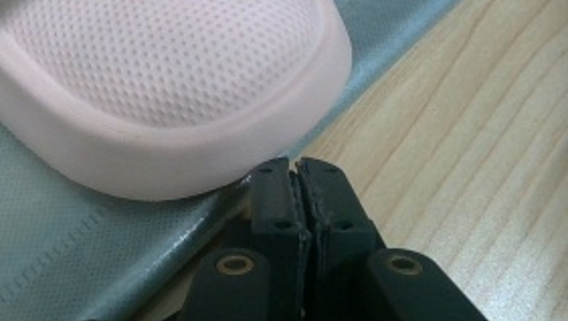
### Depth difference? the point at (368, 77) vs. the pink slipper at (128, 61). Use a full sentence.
The front-to-back separation from the pink slipper at (128, 61) back to the point at (368, 77) is 1.8 inches.

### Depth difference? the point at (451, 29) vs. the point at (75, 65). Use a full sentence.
The front-to-back separation from the point at (75, 65) back to the point at (451, 29) is 2.7 inches.

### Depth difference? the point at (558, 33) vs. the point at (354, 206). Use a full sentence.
The front-to-back separation from the point at (354, 206) back to the point at (558, 33) is 3.3 inches.

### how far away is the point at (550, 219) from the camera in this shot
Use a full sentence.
The distance between the camera and the point at (550, 219) comes out to 5.2 inches.

